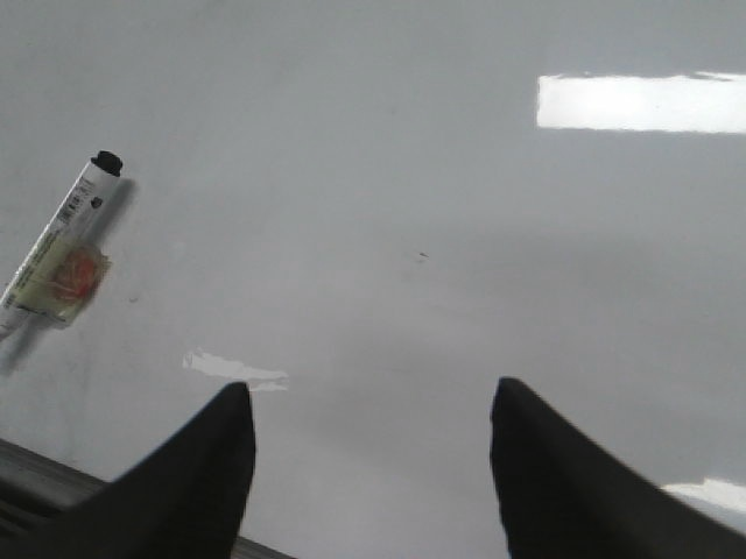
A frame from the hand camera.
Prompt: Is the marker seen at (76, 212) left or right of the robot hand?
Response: left

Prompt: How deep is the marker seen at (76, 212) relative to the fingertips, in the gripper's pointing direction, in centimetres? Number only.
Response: 20.4

